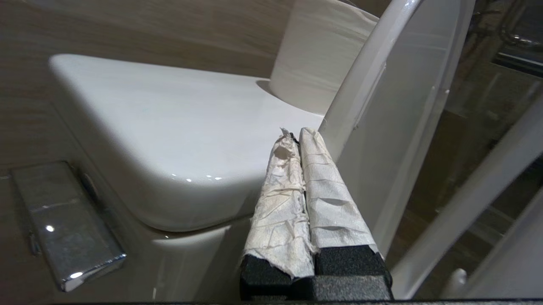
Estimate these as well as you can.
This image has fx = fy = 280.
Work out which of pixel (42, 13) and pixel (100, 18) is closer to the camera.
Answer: Pixel (42, 13).
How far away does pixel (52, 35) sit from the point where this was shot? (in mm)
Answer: 267 millimetres.
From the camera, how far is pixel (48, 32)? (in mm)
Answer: 264 millimetres.
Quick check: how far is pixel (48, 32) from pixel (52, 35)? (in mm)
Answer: 4 millimetres.
